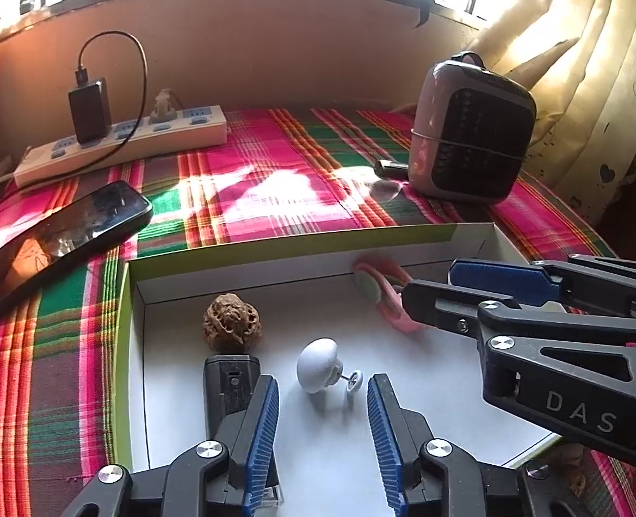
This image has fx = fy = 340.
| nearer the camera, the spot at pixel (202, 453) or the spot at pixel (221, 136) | The spot at pixel (202, 453) |
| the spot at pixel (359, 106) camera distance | 51.6cm |
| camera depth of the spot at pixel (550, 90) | 48.0cm |
